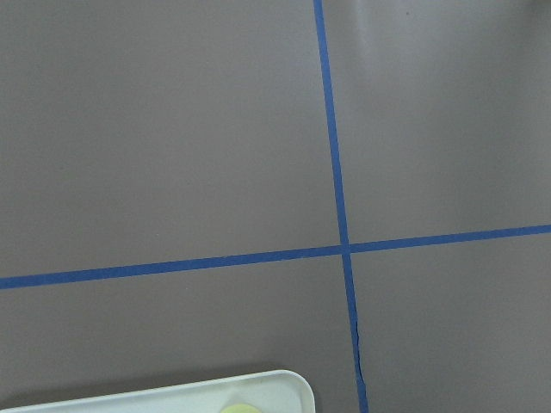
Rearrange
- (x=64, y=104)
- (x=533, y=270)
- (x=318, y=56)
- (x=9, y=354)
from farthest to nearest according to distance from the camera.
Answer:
(x=533, y=270) → (x=318, y=56) → (x=64, y=104) → (x=9, y=354)

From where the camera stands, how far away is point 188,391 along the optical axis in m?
0.381

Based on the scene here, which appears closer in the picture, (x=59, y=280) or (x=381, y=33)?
(x=59, y=280)

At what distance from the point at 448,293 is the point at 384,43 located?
308 mm

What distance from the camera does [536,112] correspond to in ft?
1.738

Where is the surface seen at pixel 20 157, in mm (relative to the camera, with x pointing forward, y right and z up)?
(373, -239, 48)

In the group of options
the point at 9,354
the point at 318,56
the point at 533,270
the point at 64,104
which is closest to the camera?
the point at 9,354

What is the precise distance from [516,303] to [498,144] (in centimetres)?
19.7

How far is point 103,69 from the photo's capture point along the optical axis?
40.2 cm

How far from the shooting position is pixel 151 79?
0.412 m

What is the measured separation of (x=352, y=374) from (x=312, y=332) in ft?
0.206

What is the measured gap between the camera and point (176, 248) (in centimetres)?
39.7

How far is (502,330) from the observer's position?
1.556 ft

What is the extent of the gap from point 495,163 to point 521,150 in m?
0.046

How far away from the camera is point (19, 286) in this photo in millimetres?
360

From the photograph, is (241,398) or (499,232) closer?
(241,398)

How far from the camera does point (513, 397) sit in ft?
1.531

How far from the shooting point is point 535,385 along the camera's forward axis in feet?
1.562

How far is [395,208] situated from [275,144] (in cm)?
15.8

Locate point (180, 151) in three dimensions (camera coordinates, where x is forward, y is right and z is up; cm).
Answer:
(41.0, -9.8, 5.9)

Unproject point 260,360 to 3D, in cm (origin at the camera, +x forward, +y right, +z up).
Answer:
(40.3, -1.6, -15.2)

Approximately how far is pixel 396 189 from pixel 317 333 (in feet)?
0.611

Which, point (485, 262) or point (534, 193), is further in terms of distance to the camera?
point (534, 193)
